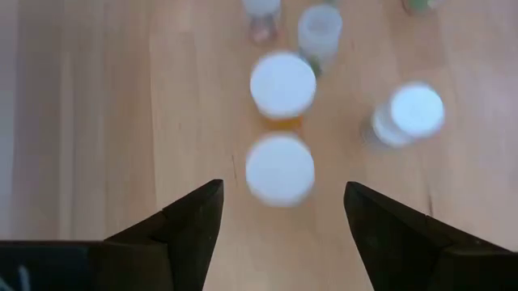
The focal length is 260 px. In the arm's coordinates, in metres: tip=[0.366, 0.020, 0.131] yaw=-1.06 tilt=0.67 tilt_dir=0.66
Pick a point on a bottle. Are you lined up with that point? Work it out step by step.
Bottle: pixel (281, 168)
Spot straight below the gripper: (290, 214)
Error right in the picture ≈ -0.005 m
Error up in the picture ≈ 0.027 m
Picture right, in the arm's axes = (cos(yaw), sin(yaw)) = (cos(-1.06), sin(-1.06)) = (0.489, -0.872)
Picture up, in the arm's axes = (-sin(yaw), cos(yaw)) = (0.872, 0.489)
Move = error right × picture right + error up × picture up = -0.005 × (0.489, -0.872) + 0.027 × (0.872, 0.489) = (0.021, 0.018) m
Goal = tip + move = (0.366, 0.020) + (0.021, 0.018) = (0.387, 0.038) m
Distance to move = √(0.021² + 0.018²) = 0.028 m
Lined up (within 0.02 m)? 0.028 ≥ 0.02, so no
